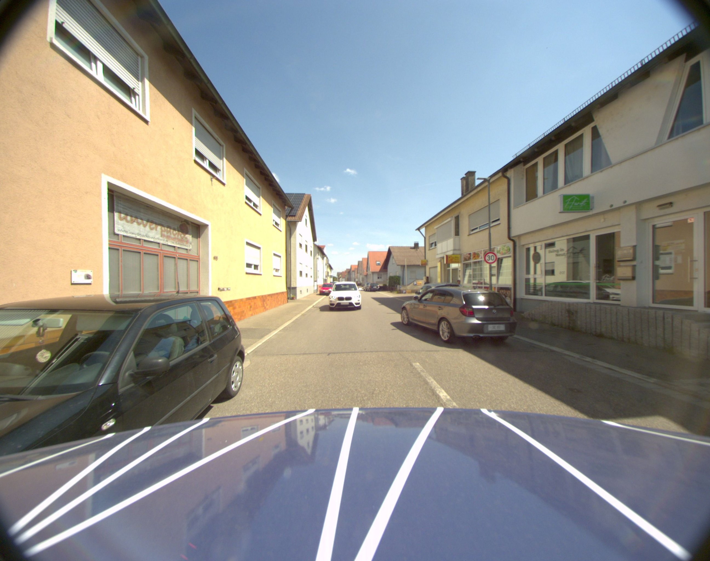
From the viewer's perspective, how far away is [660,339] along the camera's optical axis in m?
5.35

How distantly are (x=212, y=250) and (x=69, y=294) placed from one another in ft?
14.1

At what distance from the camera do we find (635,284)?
660cm

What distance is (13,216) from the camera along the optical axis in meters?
3.14

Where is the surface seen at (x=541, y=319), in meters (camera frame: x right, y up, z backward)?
(6.41, -1.25, -8.63)

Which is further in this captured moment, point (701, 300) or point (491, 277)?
point (491, 277)

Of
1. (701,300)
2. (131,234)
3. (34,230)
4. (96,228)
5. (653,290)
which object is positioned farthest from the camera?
(653,290)

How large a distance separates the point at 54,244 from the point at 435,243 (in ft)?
71.4

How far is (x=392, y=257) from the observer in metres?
46.2

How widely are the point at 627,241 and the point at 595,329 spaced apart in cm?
256

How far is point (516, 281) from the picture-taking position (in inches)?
442

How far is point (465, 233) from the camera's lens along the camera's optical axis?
53.0 feet

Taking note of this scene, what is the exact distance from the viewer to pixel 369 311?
46.9ft

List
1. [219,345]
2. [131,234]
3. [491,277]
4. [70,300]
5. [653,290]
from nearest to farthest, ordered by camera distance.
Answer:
[219,345] < [70,300] < [131,234] < [653,290] < [491,277]

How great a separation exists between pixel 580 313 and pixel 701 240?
3.55m

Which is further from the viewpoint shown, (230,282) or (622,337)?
(230,282)

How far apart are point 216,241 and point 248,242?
267 centimetres

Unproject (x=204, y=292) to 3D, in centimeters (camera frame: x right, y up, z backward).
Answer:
(-462, -29, -756)

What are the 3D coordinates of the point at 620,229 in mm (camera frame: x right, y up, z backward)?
(7538, 1529, -7120)

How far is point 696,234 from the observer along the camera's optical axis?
5627 mm

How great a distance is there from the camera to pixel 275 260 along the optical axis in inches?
604

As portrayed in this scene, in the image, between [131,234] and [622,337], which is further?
[622,337]

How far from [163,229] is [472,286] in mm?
15194
